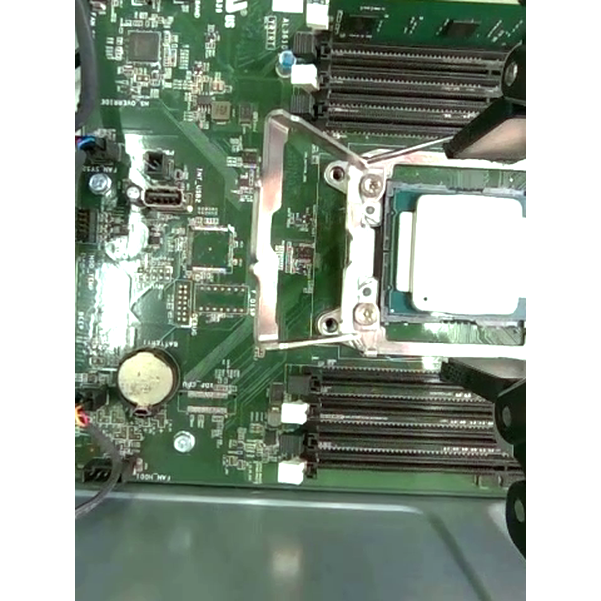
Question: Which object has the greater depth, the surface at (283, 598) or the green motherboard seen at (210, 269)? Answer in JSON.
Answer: {"estimate": "green motherboard seen at (210, 269)"}

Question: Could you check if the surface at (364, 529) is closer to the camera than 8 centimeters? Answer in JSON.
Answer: {"estimate": false}

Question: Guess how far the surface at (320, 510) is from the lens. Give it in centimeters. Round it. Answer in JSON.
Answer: {"estimate_cm": 18}

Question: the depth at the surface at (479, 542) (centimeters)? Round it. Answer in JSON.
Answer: {"estimate_cm": 16}

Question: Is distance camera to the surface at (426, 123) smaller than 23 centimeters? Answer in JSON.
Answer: {"estimate": true}

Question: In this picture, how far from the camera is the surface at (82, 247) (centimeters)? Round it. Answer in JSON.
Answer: {"estimate_cm": 18}

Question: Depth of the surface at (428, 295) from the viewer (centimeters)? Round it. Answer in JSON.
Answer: {"estimate_cm": 18}

